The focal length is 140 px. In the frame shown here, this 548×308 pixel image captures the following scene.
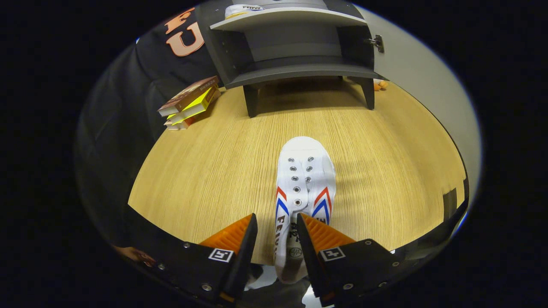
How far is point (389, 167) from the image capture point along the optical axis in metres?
0.196

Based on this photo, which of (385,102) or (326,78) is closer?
(385,102)

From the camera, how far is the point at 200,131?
1.212ft

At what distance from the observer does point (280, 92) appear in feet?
1.328

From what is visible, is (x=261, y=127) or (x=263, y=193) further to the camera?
(x=261, y=127)

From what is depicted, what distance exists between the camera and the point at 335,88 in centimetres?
37.4

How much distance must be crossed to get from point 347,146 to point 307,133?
8.6 centimetres

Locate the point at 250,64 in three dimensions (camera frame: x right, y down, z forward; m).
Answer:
(-0.087, -0.349, 0.344)

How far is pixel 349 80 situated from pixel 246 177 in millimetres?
537

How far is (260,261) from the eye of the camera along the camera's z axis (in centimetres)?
15.7

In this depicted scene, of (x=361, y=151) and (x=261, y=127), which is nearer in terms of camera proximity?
(x=361, y=151)

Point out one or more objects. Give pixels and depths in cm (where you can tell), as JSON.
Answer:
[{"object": "wooden table", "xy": [205, 171], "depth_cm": 27.3}, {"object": "grey shoe cabinet", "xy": [299, 64], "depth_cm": 25.6}, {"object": "white canvas shoe", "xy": [306, 179]}]

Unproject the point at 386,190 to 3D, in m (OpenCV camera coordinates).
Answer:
(0.181, 0.059, 0.176)

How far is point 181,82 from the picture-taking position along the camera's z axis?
0.587 meters

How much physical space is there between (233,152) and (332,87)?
39.0cm

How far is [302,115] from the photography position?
31.4 cm

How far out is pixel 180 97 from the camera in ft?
1.173

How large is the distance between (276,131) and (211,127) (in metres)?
0.205
